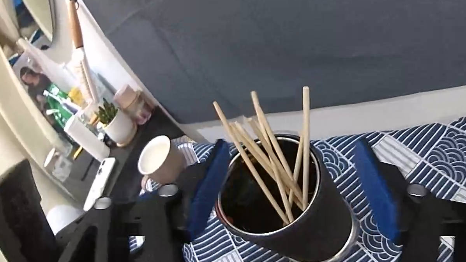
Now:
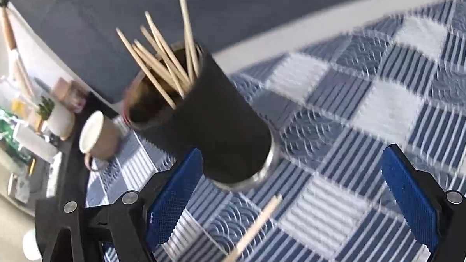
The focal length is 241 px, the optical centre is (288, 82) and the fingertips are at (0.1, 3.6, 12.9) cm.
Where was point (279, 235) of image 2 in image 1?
out of view
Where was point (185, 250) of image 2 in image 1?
out of view
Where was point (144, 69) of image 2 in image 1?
[240, 151]
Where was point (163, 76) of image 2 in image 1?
[262, 164]
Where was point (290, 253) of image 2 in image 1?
out of view
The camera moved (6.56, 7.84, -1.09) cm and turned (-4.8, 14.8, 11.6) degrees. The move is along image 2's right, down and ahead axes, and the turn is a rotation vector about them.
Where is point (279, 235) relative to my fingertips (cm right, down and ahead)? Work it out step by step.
In image 1: out of view, so can't triangulate
Depth by eye: about 23.0 cm
Right of the camera: about -1.0 cm
Down from the camera: about 17.1 cm
Offset = (right, down, depth) - fingertips = (-1.0, 17.1, 23.0) - (0.1, 3.6, 12.9) = (-1.1, 13.5, 10.1) cm
Would closing now pinch that exact spot? no
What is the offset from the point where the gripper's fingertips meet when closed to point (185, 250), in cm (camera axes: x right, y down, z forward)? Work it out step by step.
In image 1: out of view, so can't triangulate
Depth by eye: about 24.2 cm
Right of the camera: about -13.9 cm
Down from the camera: about 22.5 cm
Offset = (right, down, depth) - fingertips = (-13.9, 22.5, 24.2) - (0.1, 3.6, 12.9) = (-14.0, 18.9, 11.3) cm
Would closing now pinch that exact spot? no
